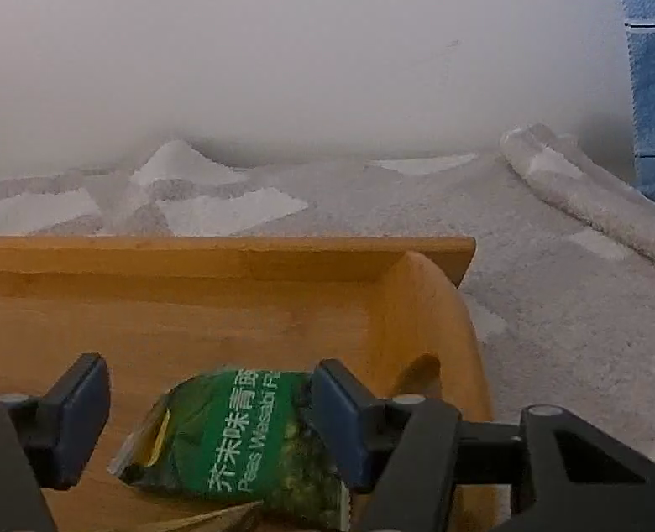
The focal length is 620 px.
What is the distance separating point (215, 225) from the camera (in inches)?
14.24

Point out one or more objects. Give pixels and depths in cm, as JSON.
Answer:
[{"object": "tray", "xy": [132, 305], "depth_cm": 26.6}]

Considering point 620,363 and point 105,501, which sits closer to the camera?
point 105,501

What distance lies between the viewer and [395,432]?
0.100m

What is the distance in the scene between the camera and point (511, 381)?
0.750 feet

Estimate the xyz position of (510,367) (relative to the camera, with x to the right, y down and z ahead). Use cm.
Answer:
(7.3, 4.0, 23.7)

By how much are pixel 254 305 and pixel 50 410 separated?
0.169 meters

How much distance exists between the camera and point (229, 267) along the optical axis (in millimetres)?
272

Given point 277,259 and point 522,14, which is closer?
point 277,259

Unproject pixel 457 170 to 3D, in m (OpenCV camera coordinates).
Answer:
(0.091, -0.064, 0.426)

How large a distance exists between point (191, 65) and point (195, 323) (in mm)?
282

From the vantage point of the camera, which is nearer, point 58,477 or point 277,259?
point 58,477

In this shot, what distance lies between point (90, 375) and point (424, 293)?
13.4 centimetres

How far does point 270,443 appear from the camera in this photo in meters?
0.170

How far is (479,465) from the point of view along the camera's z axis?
92 mm

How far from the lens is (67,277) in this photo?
11.23 inches

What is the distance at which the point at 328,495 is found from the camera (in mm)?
164

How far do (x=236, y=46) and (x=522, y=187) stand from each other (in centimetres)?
23.6
